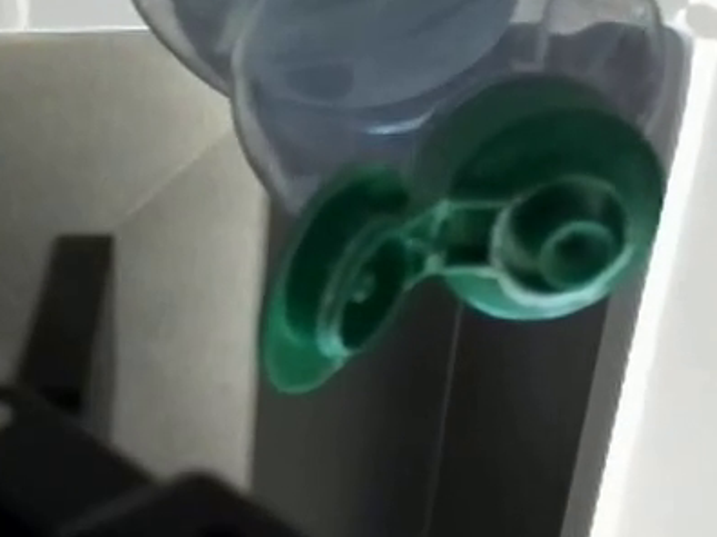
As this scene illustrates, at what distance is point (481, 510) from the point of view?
2.131 ft

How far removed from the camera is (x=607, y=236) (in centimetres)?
16.7

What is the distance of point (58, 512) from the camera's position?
98 mm

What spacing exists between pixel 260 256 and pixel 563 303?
0.46 m

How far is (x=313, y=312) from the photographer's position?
14.7 centimetres

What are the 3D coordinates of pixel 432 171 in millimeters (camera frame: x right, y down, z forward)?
(9, -12, 164)

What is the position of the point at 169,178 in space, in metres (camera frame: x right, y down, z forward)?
(-0.086, -0.041, 0.596)

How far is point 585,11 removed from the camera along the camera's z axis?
0.18m

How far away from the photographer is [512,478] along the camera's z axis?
600 millimetres

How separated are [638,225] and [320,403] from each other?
52.0 centimetres

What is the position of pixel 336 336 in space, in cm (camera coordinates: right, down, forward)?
(-0.3, 0.7, 14.9)

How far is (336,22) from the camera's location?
18.5cm

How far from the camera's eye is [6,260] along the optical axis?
0.60m

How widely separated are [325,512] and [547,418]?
210mm

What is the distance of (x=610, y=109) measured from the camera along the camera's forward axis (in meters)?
0.17
